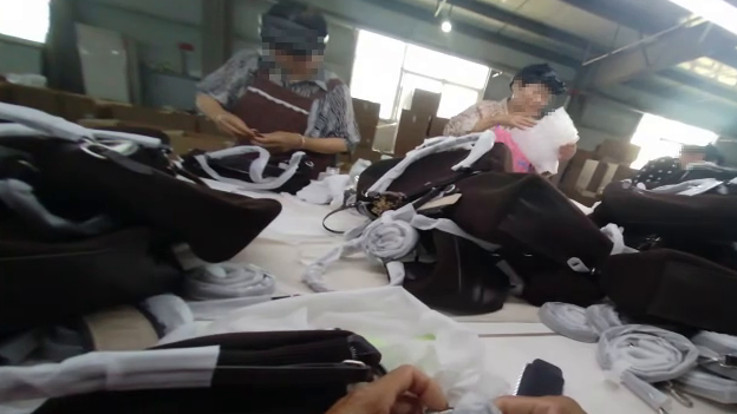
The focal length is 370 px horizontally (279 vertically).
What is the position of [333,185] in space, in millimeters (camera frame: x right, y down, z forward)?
(-84, -74, 1158)

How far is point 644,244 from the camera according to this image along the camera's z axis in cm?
73.7

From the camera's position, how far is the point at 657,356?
355mm

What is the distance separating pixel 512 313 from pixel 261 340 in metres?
0.379

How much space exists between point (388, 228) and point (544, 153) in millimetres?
1015

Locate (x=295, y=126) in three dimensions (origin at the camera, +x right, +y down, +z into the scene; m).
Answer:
(-0.226, -0.361, 1.498)

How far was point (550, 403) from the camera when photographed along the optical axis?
22.3 centimetres

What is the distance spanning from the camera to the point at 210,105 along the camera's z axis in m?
1.465

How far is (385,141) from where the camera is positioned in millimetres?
5969

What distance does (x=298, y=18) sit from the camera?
129.6cm

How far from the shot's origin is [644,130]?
17.768 feet

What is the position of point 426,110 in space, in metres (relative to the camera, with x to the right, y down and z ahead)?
(0.855, -1.769, 5.464)

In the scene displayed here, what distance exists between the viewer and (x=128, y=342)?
1.213 ft

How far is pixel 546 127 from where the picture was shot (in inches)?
51.68

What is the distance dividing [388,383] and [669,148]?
6908mm

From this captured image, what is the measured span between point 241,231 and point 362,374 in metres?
0.292

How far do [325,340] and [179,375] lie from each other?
0.310 ft
